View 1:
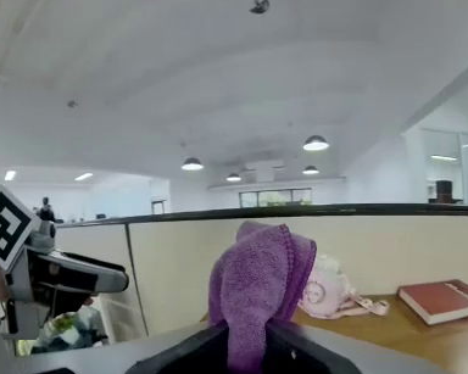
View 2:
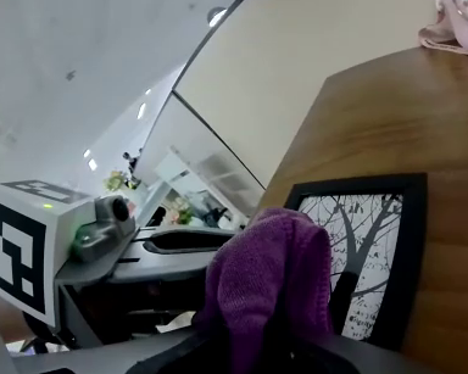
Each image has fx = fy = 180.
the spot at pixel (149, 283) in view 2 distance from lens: 0.08 m
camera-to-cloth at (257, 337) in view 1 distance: 0.07 m
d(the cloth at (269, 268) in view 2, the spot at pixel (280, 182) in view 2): 0.15 m
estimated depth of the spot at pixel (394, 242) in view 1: 0.42 m
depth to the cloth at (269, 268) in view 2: 0.09 m
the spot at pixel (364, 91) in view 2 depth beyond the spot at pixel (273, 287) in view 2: 0.15 m
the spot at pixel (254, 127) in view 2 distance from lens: 0.66 m
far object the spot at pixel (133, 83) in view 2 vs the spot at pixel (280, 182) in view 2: the spot at pixel (133, 83) in view 2
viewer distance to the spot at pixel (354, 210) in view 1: 0.49 m
